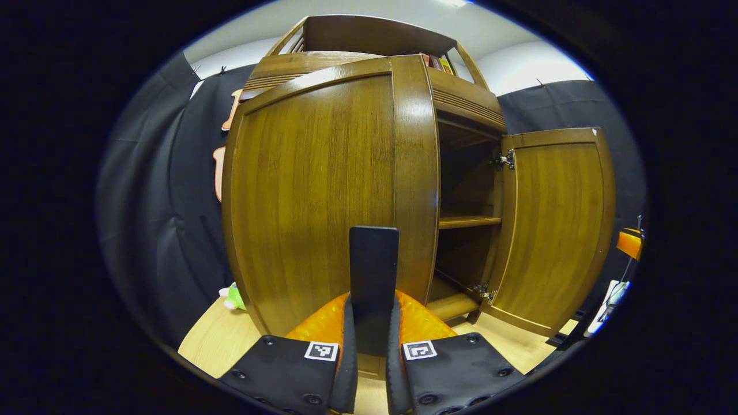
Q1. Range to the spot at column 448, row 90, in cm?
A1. 9.1

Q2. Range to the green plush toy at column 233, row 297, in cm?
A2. 14.4

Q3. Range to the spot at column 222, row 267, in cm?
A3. 23.5

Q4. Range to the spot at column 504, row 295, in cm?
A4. 10.9

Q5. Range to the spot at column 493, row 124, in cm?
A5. 10.4

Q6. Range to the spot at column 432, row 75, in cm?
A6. 8.8

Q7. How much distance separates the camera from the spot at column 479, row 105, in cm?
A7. 10.1

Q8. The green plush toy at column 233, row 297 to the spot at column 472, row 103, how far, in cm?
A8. 30.7

